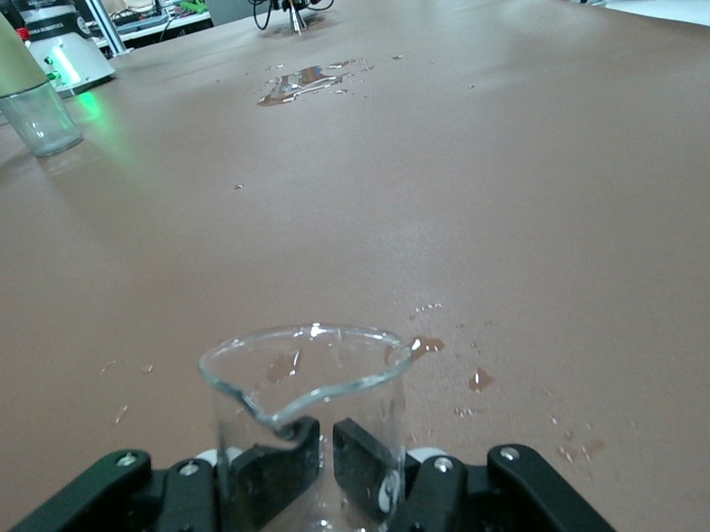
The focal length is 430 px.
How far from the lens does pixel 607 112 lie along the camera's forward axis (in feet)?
1.076

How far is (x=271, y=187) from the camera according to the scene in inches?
14.08

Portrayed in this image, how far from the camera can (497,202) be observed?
0.875 feet

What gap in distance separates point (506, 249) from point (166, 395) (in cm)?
18.5

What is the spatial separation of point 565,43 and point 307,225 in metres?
0.400

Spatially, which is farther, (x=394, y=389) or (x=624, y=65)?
(x=624, y=65)

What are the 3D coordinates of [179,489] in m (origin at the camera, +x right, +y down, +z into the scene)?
(-0.043, 0.054, 0.103)

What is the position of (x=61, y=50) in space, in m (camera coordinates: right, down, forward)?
(-0.679, -0.500, 0.976)

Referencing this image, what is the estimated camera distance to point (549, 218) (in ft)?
0.793

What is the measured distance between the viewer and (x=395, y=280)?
0.752ft

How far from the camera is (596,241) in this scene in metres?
0.219

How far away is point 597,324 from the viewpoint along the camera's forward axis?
0.178 meters

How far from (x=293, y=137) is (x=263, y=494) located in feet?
1.285

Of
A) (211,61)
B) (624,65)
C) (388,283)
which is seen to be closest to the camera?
(388,283)

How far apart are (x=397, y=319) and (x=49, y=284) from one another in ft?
0.880

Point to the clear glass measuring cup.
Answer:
(365, 389)

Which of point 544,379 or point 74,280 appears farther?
point 74,280

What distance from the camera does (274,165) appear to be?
39.3 cm
